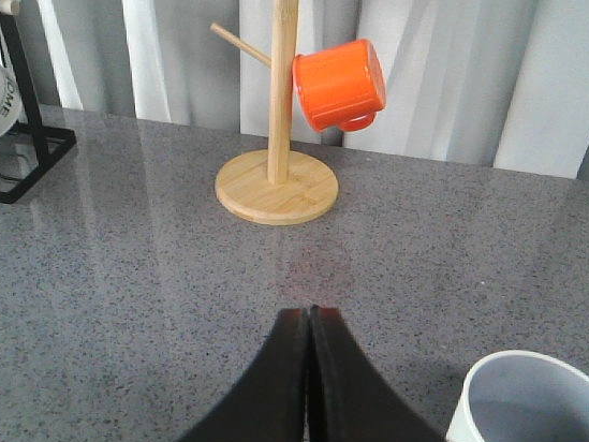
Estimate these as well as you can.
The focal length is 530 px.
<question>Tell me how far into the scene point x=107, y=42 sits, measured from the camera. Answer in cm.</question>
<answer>Approximately 66.1 cm.</answer>
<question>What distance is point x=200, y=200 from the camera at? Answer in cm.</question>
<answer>Approximately 55.4 cm.</answer>
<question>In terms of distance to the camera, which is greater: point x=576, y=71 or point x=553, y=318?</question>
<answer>Point x=576, y=71.</answer>
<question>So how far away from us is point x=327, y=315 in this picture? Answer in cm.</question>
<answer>Approximately 10.9 cm.</answer>
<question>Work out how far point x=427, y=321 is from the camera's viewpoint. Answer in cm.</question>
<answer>Approximately 43.5 cm.</answer>
